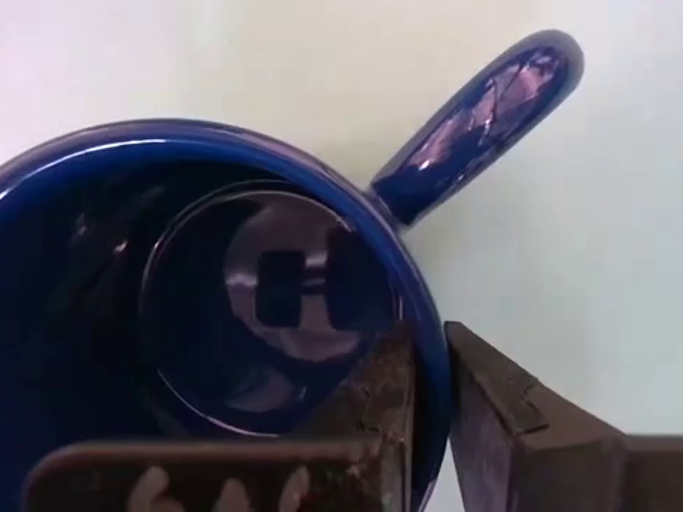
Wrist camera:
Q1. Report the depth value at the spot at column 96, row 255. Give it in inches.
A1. approx. 5.0 inches

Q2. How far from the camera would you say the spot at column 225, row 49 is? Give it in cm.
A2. approx. 16.2 centimetres

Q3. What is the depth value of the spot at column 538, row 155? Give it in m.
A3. approx. 0.156 metres

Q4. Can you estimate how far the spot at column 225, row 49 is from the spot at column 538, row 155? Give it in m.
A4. approx. 0.114 metres

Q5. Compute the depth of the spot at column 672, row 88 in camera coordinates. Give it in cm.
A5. approx. 14.9 centimetres

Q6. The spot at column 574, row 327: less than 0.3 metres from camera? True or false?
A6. true

